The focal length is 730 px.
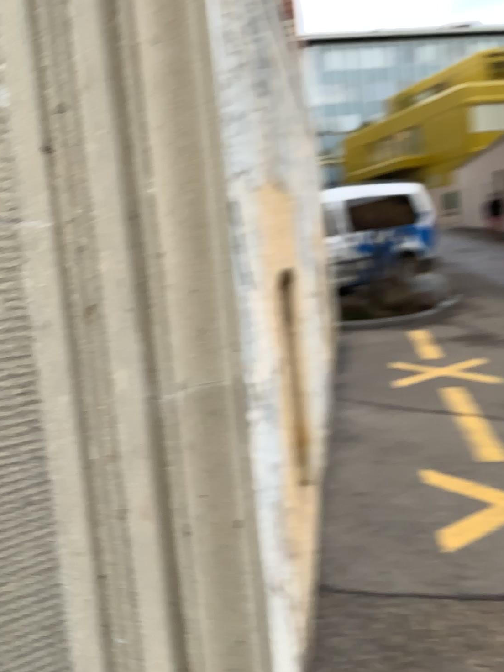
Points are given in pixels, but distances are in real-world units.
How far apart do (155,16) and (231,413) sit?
28cm

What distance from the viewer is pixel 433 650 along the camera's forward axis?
2.45 m

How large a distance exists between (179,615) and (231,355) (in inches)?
7.3

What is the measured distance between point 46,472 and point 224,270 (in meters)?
0.21

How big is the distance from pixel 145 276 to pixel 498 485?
11.9 ft

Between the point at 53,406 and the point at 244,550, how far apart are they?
0.76 feet

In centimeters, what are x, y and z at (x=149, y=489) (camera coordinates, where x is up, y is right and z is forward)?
(-10, -7, 48)

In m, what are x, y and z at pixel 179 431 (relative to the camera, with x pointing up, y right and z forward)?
(-0.07, -0.05, 0.52)

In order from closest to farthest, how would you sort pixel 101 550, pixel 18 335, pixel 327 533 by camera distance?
pixel 18 335, pixel 101 550, pixel 327 533

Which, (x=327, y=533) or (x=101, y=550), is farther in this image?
(x=327, y=533)

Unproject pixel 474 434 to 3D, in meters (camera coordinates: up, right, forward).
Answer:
(-0.61, 1.38, 4.64)

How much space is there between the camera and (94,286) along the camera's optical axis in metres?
0.43

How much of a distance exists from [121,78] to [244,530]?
0.33 m

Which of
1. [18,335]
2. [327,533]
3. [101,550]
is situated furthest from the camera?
[327,533]

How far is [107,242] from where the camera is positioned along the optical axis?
17.5 inches

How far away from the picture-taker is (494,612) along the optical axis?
2654 mm

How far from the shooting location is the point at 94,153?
431 mm

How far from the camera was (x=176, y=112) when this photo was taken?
1.67 feet

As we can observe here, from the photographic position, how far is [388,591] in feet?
9.29

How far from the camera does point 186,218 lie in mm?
522

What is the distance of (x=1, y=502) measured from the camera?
0.36m
